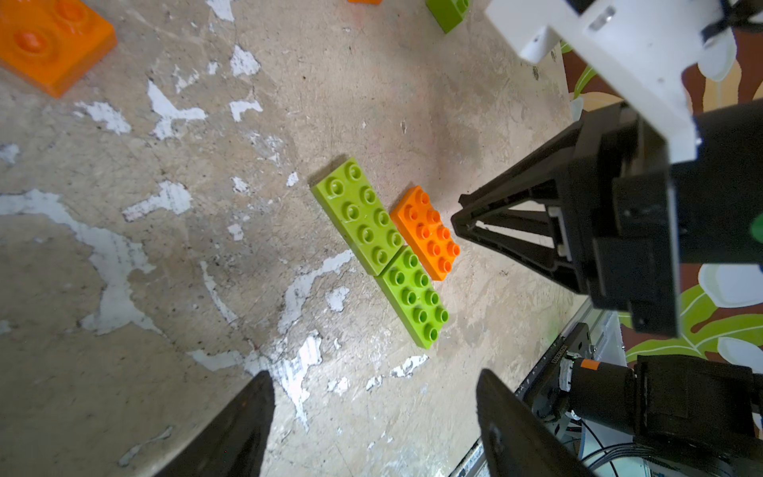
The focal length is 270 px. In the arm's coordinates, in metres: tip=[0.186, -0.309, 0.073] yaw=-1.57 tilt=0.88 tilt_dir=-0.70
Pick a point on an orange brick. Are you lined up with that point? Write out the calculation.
Orange brick: at (414, 216)
Where the gripper would land if it went straight down: (305, 349)
Gap right in the picture: about 0.073 m
Gap up in the picture: about 0.077 m
Picture right, in the arm's axes = (cos(yaw), sin(yaw)) = (cos(-1.57), sin(-1.57)) = (0.001, -1.000)
Picture up, in the arm's axes = (-sin(yaw), cos(yaw)) = (1.000, 0.001)
Move = gap right * picture right + gap up * picture up = 0.073 * (0.001, -1.000) + 0.077 * (1.000, 0.001) = (0.077, -0.073) m
Target = tip + move = (0.186, -0.309) + (0.077, -0.073) = (0.263, -0.382) m
Length of the move = sqrt(0.077^2 + (-0.073)^2) = 0.106 m
Lined up (within 0.02 m)? 0.106 >= 0.02, so no
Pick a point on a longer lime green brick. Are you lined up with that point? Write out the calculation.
Longer lime green brick: at (345, 194)
Where the gripper would land if it went straight down: (305, 349)
Gap right in the picture: about 0.015 m
Gap up in the picture: about 0.081 m
Picture right, in the arm's axes = (cos(yaw), sin(yaw)) = (cos(-1.57), sin(-1.57)) = (0.001, -1.000)
Picture up, in the arm's axes = (-sin(yaw), cos(yaw)) = (1.000, 0.001)
Move = gap right * picture right + gap up * picture up = 0.015 * (0.001, -1.000) + 0.081 * (1.000, 0.001) = (0.081, -0.015) m
Target = tip + move = (0.186, -0.309) + (0.081, -0.015) = (0.267, -0.324) m
Length of the move = sqrt(0.081^2 + (-0.015)^2) = 0.082 m
Lined up (within 0.02 m)? 0.082 >= 0.02, so no
